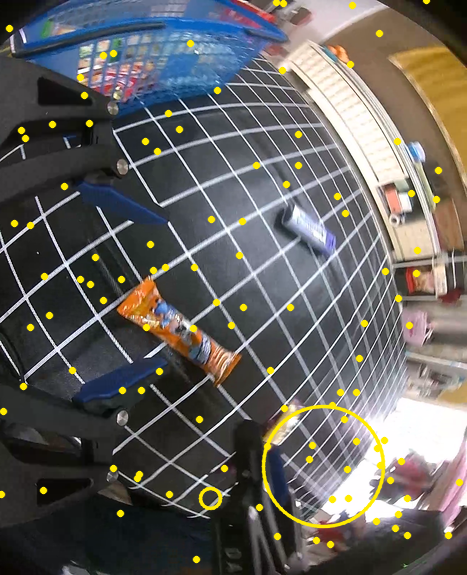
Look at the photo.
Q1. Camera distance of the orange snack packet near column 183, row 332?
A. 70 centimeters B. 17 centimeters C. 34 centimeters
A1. B

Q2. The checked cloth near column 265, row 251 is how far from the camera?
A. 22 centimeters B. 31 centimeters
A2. A

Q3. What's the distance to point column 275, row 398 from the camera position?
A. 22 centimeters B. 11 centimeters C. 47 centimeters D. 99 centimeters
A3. A

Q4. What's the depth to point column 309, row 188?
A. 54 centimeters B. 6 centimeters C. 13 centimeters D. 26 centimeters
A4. D

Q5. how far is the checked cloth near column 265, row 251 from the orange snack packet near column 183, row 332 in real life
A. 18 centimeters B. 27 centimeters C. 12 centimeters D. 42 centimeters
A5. C

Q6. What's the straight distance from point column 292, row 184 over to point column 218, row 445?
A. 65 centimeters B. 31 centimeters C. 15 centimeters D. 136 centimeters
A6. B

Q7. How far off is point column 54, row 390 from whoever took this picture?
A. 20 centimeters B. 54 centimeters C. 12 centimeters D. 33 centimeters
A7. C

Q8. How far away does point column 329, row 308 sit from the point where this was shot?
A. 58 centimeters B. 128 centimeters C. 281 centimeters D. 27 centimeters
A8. D

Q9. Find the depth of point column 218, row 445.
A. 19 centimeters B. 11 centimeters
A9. A

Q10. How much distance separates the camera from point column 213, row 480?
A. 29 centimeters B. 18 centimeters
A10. B

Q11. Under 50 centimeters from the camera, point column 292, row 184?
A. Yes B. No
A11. A

